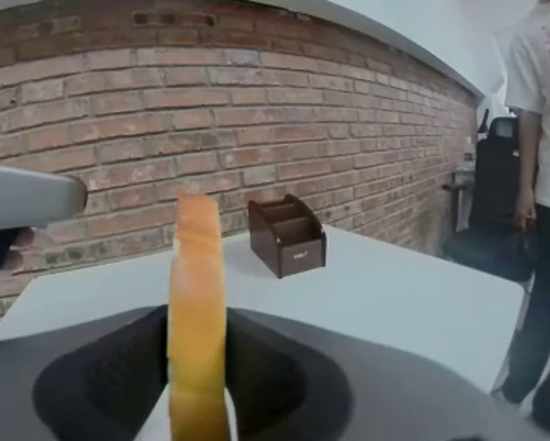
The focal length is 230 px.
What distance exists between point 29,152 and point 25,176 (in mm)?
498

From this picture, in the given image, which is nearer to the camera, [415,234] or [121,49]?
[121,49]

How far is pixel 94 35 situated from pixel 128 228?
484mm

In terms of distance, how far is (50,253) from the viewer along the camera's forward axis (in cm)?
36.6

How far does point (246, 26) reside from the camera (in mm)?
528

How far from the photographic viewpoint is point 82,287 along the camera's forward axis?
35.2 centimetres

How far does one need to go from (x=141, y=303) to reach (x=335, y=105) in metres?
0.829

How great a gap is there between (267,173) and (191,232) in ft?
1.882

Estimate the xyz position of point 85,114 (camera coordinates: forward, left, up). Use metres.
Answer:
(0.355, 0.405, 0.235)

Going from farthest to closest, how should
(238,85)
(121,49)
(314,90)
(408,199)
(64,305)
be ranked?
(408,199)
(314,90)
(238,85)
(121,49)
(64,305)

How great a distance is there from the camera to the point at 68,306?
0.955ft

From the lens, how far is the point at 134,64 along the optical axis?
1.281 ft

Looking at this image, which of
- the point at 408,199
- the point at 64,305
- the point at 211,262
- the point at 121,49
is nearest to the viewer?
the point at 211,262

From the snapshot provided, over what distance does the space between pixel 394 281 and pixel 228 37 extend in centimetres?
68.5

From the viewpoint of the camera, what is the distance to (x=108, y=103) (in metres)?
0.380

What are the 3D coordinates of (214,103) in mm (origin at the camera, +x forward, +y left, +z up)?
(526, 144, 300)

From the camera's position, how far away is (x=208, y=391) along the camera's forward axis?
8.5 cm

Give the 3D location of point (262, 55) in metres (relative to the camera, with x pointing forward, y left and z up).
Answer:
(0.576, 0.010, 0.476)

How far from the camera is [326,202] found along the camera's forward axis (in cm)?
81.9

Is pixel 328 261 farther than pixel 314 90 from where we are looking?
No

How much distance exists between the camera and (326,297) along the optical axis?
366 mm

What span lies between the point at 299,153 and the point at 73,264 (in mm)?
705

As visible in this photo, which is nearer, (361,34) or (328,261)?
(328,261)
